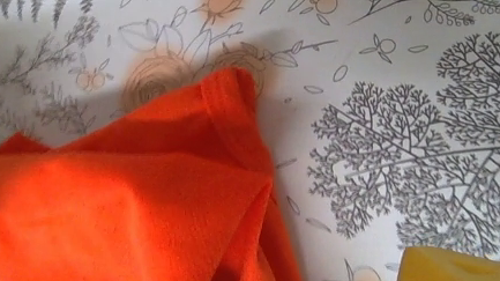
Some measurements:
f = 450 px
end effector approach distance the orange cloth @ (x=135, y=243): 0.04 meters
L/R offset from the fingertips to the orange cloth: left: 0.02 meters
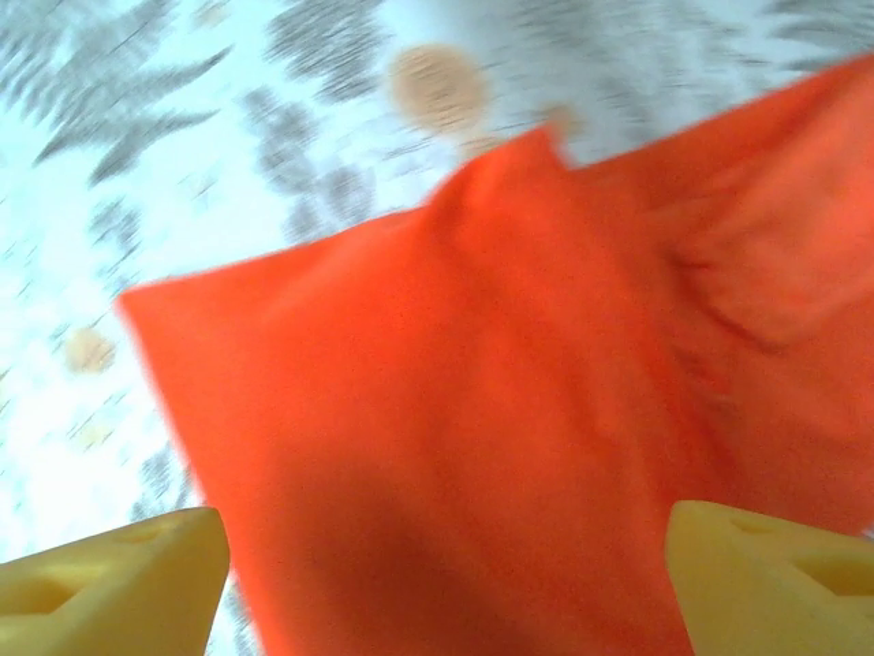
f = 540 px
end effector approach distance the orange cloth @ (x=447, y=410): 0.07 meters
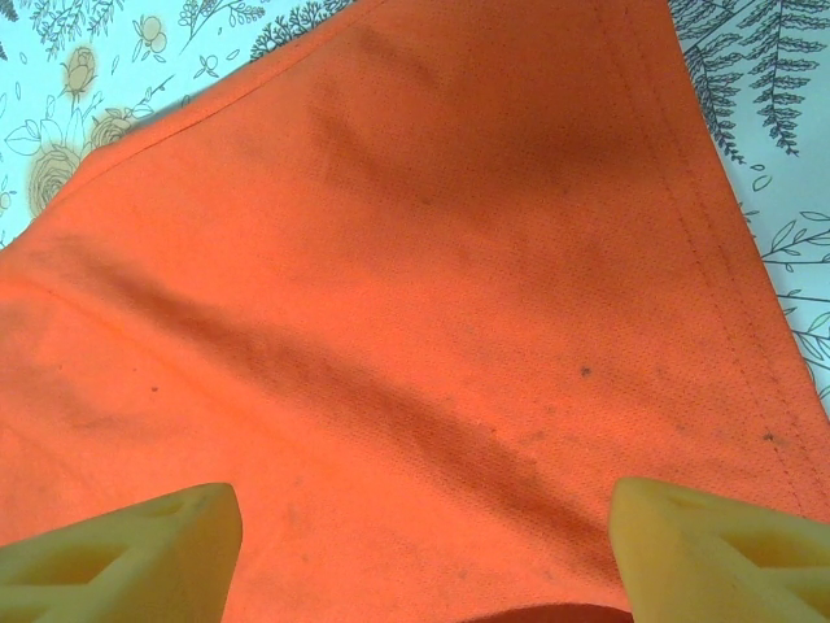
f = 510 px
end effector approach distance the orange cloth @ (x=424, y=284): 0.09 meters
